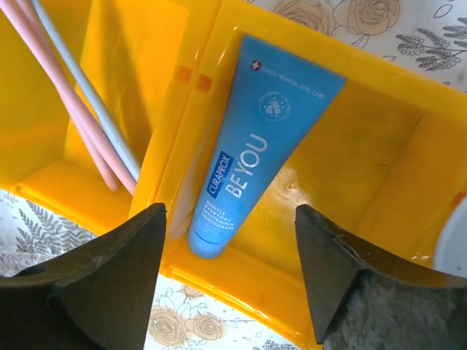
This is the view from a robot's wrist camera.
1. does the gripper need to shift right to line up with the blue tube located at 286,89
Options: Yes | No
Yes
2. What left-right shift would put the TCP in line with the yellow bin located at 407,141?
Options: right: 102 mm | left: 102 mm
right: 102 mm
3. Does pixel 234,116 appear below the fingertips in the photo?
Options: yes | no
no
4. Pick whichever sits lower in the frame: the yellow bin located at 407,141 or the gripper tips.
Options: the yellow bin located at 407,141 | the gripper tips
the gripper tips
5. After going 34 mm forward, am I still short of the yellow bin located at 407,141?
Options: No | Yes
Yes
